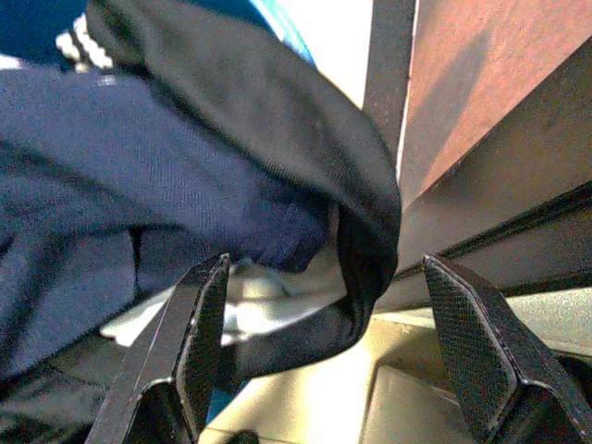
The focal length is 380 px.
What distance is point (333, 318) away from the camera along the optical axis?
0.500 feet

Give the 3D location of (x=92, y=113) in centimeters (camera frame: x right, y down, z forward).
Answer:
(-7.5, -3.8, 13.8)

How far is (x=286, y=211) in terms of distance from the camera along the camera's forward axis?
0.13 m

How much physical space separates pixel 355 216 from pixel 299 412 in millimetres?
778

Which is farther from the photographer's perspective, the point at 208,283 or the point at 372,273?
the point at 372,273

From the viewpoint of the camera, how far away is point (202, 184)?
127 mm

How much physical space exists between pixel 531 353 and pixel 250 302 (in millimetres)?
102

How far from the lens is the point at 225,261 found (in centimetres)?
10.5

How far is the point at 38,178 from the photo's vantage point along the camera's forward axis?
0.441 feet

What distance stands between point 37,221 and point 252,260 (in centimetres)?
8.4

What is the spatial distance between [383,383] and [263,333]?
28.97 inches

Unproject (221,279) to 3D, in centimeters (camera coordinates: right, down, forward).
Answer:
(-2.0, 1.7, 10.1)

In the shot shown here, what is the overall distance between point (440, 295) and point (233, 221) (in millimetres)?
68

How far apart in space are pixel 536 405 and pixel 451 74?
719 mm

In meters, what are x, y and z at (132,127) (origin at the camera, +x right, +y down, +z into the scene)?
(-0.059, -0.033, 0.137)

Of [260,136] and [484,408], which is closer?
[484,408]

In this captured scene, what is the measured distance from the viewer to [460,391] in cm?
9.1

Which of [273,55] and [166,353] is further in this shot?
[273,55]

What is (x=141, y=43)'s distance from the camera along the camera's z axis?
0.15 meters

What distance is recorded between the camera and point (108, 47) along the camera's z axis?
17.2 cm

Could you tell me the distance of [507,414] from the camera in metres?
0.07
